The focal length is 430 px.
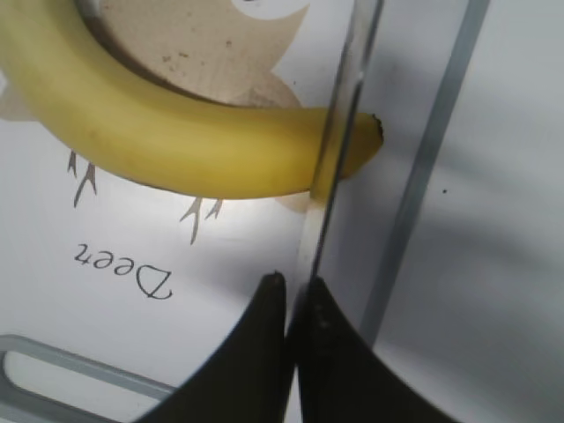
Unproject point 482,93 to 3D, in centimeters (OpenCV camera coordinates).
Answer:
(8.3, -4.3, 18.2)

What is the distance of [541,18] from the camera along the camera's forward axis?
0.585 feet

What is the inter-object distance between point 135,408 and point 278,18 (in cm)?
18.4

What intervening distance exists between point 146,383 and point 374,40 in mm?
178

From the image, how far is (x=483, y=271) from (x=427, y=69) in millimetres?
90

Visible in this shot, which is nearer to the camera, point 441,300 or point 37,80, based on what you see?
point 37,80

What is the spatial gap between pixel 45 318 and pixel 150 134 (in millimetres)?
105

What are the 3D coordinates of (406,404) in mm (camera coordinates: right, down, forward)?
(19, 31, 65)

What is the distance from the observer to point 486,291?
19.1 centimetres

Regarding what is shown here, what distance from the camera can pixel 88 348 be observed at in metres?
0.196

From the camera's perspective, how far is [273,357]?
8.0 cm

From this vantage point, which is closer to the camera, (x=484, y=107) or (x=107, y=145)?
(x=107, y=145)

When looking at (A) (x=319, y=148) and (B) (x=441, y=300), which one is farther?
(B) (x=441, y=300)

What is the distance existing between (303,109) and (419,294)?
0.317 ft

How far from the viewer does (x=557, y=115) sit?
18.2 centimetres

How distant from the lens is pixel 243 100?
182 millimetres

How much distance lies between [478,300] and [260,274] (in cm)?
9.6

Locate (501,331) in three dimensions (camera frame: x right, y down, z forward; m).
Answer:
(0.096, 0.059, 0.192)

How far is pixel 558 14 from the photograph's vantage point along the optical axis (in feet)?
0.583

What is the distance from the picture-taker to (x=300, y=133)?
15.6cm

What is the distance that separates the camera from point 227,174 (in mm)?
159
